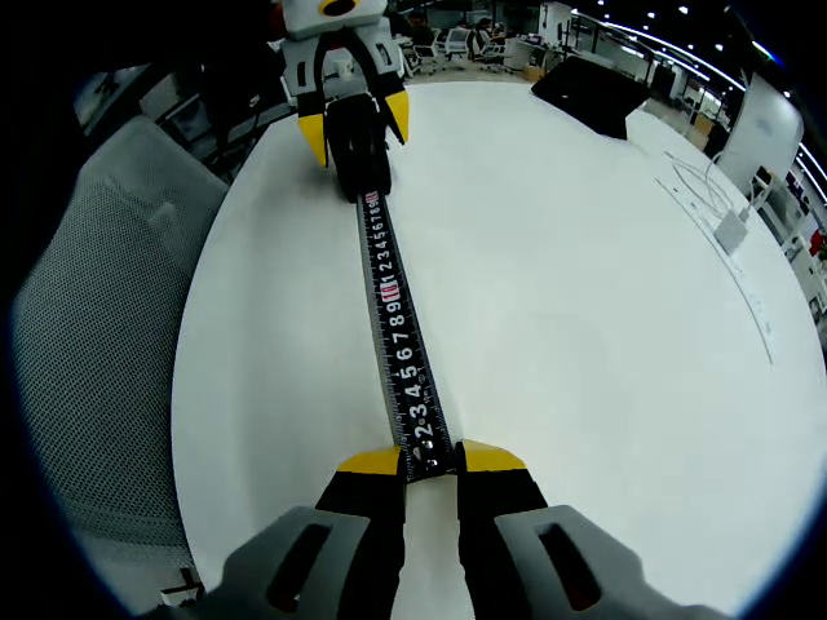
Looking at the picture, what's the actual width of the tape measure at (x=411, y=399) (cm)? 2.5
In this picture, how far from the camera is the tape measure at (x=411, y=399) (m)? 0.131
